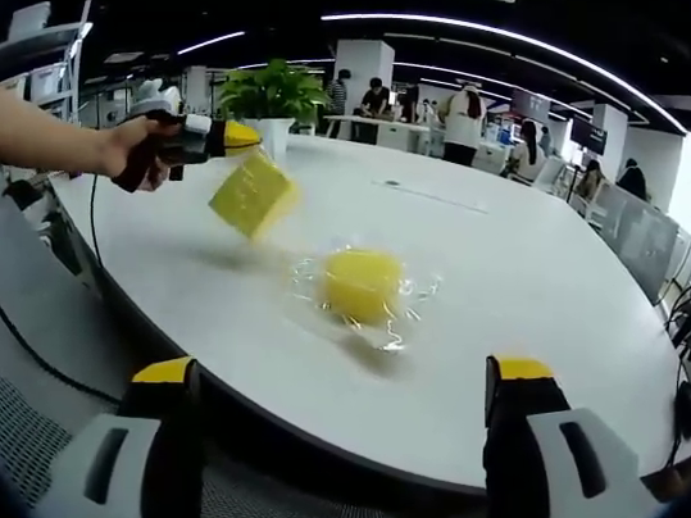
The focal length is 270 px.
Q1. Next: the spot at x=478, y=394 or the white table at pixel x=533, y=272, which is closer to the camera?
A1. The spot at x=478, y=394.

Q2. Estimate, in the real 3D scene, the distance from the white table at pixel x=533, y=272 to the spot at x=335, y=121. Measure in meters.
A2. 3.699 m.

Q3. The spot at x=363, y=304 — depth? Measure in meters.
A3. 0.253 m.

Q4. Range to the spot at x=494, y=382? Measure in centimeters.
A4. 8.0 cm.

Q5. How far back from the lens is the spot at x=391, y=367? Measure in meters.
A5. 0.214 m.

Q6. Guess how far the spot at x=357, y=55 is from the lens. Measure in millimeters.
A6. 4542 mm.

